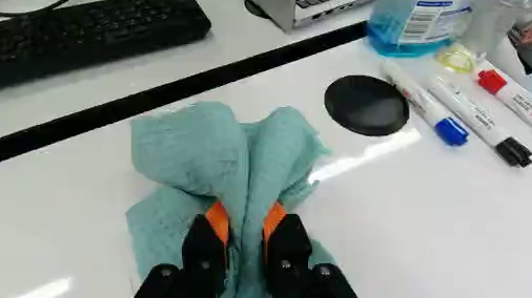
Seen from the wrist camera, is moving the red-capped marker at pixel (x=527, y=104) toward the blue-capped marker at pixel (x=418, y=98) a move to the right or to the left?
Left.
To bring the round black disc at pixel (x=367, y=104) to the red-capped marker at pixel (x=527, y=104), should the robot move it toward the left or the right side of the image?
Right.
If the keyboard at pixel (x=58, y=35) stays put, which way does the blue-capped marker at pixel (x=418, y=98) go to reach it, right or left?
Left.
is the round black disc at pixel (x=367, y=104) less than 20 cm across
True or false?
True.
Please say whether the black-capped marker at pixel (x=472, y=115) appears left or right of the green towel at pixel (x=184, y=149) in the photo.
Right.
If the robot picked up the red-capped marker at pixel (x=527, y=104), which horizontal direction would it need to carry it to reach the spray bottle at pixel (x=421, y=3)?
Left.
